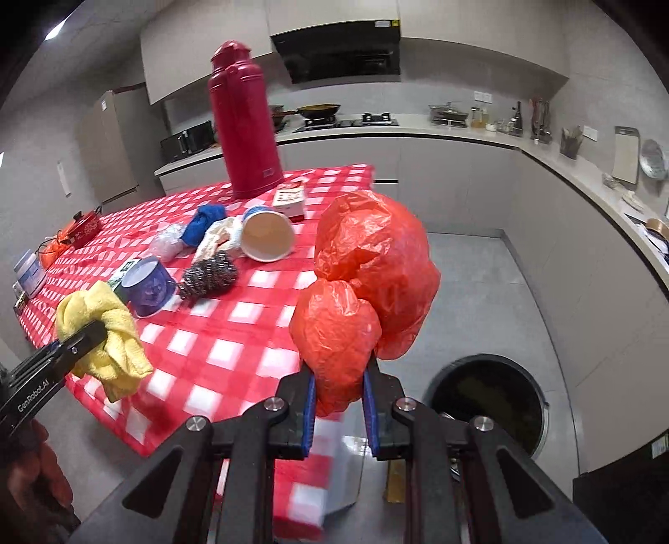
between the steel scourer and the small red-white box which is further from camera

The small red-white box is the more distant one.

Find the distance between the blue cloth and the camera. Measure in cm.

It's 38.6 cm away.

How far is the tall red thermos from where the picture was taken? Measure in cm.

Estimated at 41.4 cm.

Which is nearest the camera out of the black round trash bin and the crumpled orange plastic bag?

The crumpled orange plastic bag.

